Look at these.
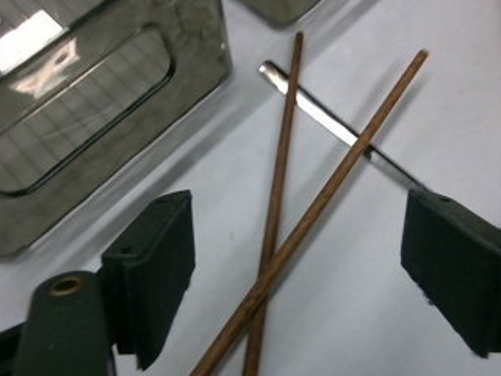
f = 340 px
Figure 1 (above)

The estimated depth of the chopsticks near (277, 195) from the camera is 0.159 meters.
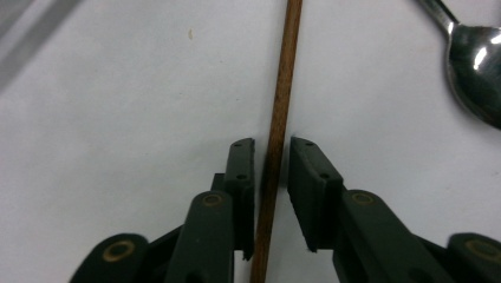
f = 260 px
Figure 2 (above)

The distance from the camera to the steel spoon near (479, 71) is 0.102 meters.
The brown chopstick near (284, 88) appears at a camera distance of 0.104 meters.
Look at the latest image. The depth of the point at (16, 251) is 0.109 meters.
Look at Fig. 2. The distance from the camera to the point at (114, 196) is 0.108 meters.
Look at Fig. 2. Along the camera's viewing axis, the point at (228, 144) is 0.107 meters out.
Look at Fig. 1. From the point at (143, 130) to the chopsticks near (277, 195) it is 0.070 meters.
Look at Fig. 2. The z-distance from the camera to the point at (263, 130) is 0.107 meters.
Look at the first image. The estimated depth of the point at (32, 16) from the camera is 0.209 meters.
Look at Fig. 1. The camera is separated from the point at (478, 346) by 0.067 meters.
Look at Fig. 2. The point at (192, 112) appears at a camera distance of 0.105 meters.
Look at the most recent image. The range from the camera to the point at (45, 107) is 0.103 meters.
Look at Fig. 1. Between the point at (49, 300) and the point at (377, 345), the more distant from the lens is the point at (377, 345).
